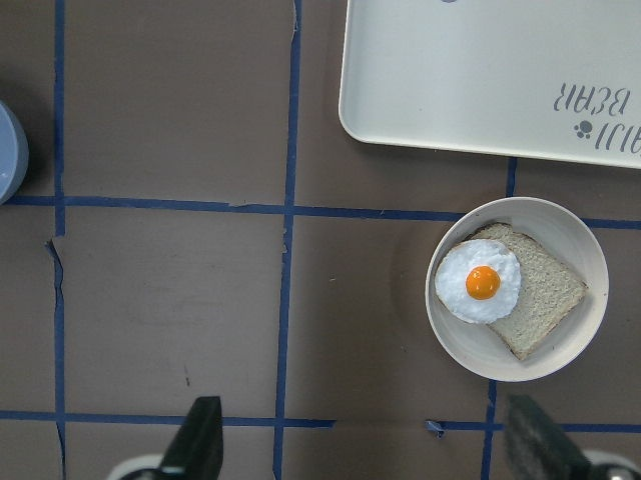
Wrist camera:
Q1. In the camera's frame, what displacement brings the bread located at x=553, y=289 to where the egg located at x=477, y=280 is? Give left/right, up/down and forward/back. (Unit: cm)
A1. 8.8 cm left, 1.1 cm up and 1.8 cm back

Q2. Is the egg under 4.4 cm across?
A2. No

